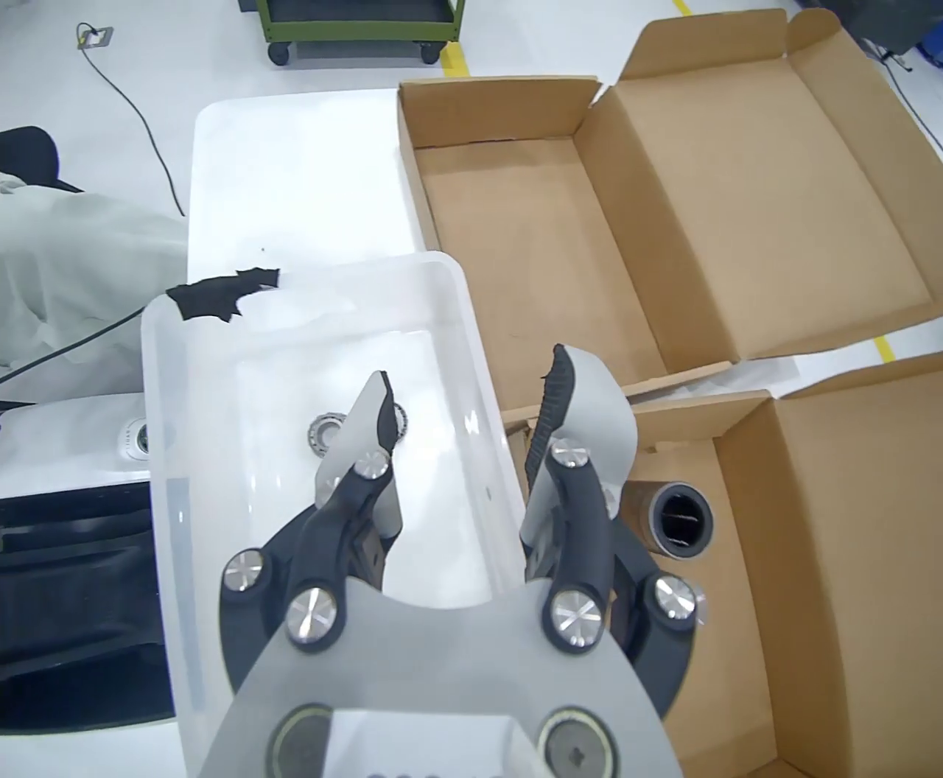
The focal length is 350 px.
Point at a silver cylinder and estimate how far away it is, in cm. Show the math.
Position in the image: (669, 514)
Endpoints: (666, 555), (668, 481)
Size in the image = sqrt((668 - 666)^2 + (555 - 481)^2) = 74 px
Real size ≈ 4.7 cm
Distance = focal length * real size / size in the image = 350 * 4.7 / 74 = 22.2 cm
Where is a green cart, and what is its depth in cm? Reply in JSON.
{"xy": [427, 23], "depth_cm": 107.2}
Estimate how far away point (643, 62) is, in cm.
32.1
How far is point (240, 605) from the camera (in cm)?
6.5
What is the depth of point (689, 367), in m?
0.303
